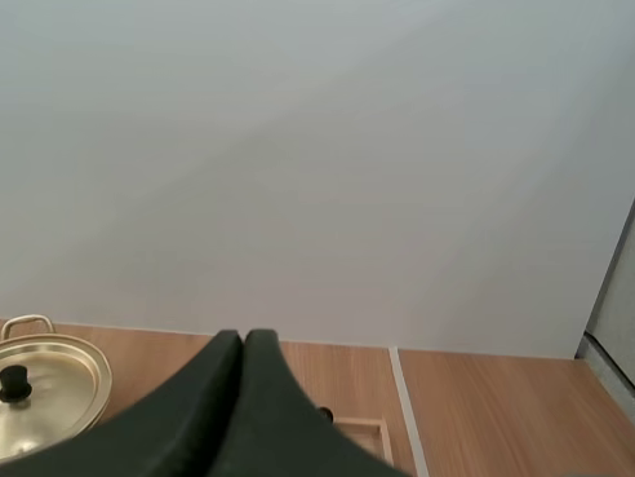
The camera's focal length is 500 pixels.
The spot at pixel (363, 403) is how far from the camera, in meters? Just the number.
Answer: 0.600
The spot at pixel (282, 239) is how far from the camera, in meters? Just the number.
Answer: 0.621
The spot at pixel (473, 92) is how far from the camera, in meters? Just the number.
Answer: 0.543
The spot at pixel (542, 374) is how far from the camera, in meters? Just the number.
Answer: 0.677
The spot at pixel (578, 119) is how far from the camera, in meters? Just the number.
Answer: 0.559
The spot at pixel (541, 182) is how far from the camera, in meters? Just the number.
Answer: 0.592
